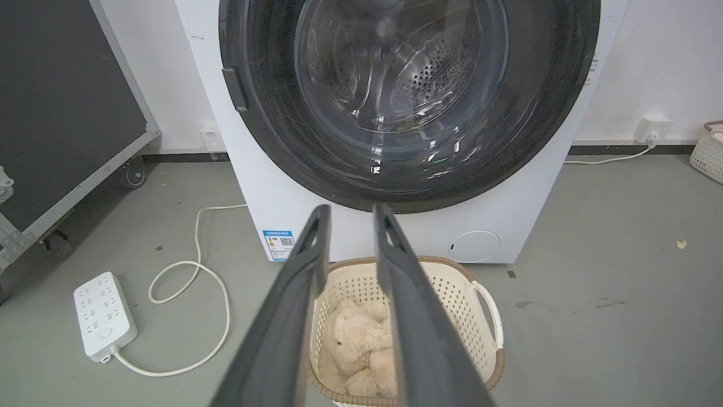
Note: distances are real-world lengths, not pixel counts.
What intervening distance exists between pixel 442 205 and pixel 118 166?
3.572ft

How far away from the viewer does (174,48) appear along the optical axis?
3.034ft

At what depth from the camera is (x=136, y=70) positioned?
978 millimetres

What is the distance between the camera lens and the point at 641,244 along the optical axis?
0.714 meters

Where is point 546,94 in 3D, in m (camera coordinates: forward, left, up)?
(0.369, -0.256, 0.139)

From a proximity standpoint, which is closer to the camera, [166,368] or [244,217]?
[166,368]

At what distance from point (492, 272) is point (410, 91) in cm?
48.9

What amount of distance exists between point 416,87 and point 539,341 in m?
0.556

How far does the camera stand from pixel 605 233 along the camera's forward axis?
753 mm

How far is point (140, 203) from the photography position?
1004mm

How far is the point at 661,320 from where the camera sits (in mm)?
554

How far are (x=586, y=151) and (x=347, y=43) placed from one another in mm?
1094

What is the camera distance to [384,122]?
19.61 inches

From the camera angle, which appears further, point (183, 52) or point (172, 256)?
point (183, 52)

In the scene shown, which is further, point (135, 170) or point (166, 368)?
point (135, 170)

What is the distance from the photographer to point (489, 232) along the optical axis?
595 millimetres

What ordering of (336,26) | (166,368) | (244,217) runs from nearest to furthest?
1. (336,26)
2. (166,368)
3. (244,217)

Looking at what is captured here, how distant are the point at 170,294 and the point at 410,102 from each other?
0.726 metres

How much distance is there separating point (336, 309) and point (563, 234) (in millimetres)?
670

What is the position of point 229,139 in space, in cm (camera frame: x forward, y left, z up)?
(48.6, 22.8, 10.0)

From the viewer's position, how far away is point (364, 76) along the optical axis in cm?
45.8

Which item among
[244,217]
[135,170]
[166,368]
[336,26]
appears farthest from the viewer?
[135,170]

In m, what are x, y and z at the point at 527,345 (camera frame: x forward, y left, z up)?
(0.544, -0.340, -0.300)
